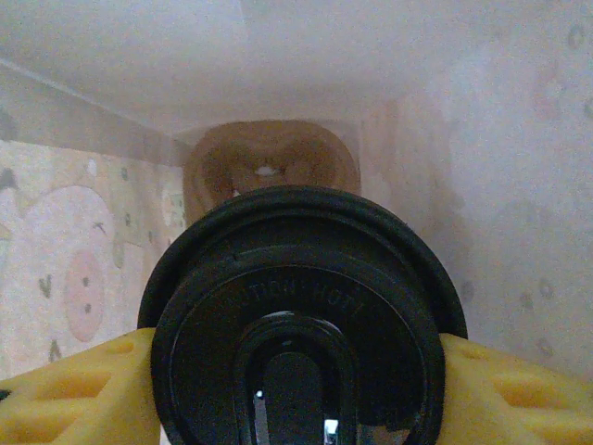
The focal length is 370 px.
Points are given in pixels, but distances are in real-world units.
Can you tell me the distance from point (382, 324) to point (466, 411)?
0.078 feet

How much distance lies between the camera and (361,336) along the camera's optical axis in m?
0.077

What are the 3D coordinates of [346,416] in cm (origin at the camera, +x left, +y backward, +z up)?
(-1.1, -7.7, -4.1)

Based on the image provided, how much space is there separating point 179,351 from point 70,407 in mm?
22

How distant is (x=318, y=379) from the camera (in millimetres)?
74

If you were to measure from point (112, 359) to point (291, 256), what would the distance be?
0.044 meters

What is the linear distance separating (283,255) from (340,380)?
0.029 m

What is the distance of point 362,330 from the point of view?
7.7 cm

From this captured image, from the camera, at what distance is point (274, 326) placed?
74 mm

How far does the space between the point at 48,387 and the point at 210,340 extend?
0.031 m

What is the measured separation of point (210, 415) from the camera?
80 mm

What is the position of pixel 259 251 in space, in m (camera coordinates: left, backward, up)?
(0.007, -0.077, -0.006)

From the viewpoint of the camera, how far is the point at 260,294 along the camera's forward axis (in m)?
0.077

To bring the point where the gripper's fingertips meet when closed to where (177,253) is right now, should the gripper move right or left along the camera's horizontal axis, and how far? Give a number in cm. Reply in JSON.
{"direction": "left", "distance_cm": 3.1}

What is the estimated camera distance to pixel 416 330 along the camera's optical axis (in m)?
0.076

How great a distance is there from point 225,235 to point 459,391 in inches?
2.47

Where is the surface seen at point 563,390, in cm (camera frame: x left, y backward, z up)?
(-5.0, -6.7, -3.1)

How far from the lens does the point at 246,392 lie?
0.076 metres

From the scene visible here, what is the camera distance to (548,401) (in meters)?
0.067

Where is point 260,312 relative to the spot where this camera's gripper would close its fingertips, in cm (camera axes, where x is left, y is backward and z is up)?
(0.9, 1.7, 1.5)

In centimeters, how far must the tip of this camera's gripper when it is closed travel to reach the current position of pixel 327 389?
1.8
